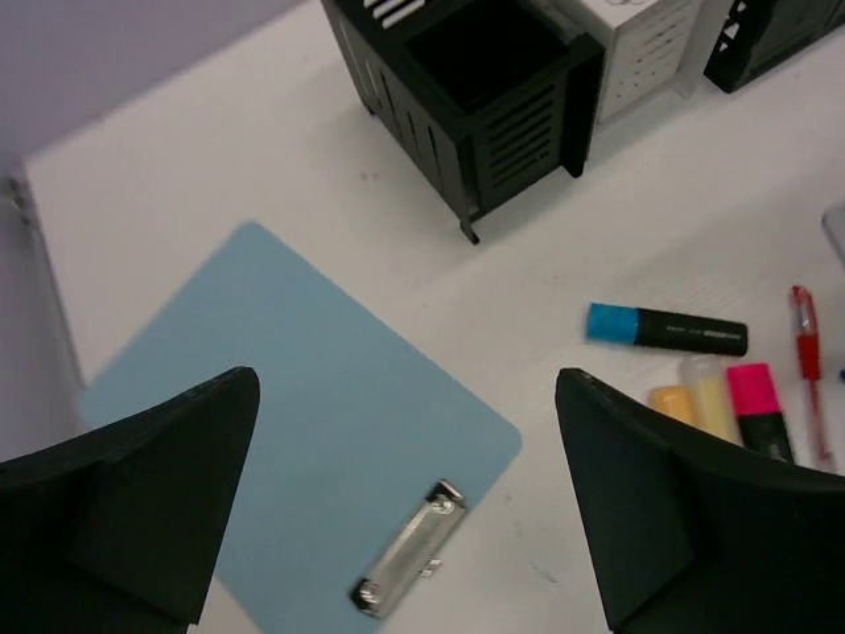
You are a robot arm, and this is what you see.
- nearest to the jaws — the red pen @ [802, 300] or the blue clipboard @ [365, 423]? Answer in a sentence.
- The blue clipboard is the closer one.
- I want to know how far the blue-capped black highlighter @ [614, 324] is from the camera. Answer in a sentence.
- It's about 35.4 cm away.
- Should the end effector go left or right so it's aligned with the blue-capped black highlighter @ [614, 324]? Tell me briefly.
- Right!
